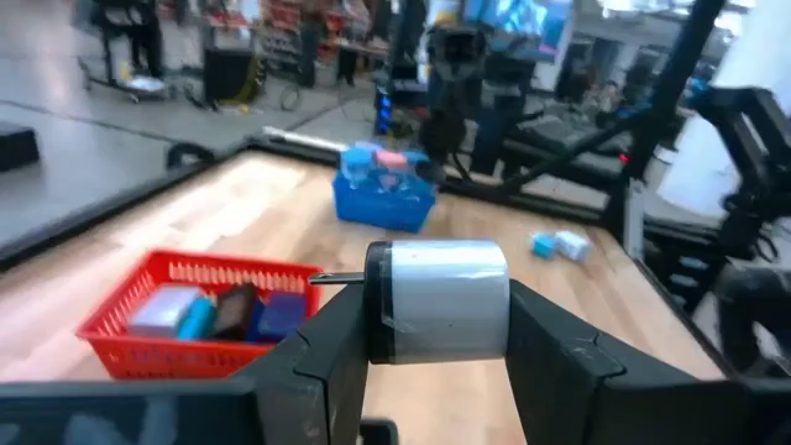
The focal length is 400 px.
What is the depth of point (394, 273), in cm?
9.1
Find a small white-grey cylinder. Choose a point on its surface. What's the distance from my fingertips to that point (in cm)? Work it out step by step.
Where the fingertips would meet: pixel (436, 296), depth ≈ 11.0 cm
Small white-grey cylinder: pixel (451, 297), depth ≈ 9.0 cm
Ahead = object depth − fingertip depth = 9.0 − 11.0 = -2.0 cm
Right of the fingertips ≈ 0.2 cm
Down from the fingertips ≈ -0.3 cm
Total distance = √(ahead² + right² + down²) = √((-2.0)² + 0.2² + (-0.3)²) = 2.0 cm
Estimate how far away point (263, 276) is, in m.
0.364
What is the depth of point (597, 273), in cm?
59.2
